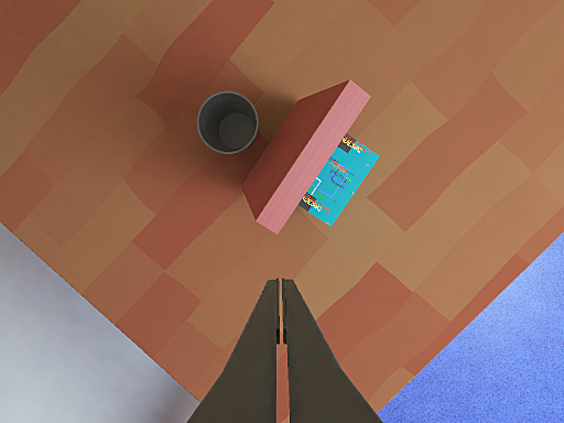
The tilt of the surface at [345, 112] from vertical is 76°.
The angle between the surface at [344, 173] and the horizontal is 0°.
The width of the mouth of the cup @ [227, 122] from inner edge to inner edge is 5.6 centimetres.
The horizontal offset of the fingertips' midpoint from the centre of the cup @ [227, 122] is 10.9 centimetres.
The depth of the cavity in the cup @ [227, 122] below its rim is 5.5 centimetres.
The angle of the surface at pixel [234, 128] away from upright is 90°.
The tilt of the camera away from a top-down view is 5°.
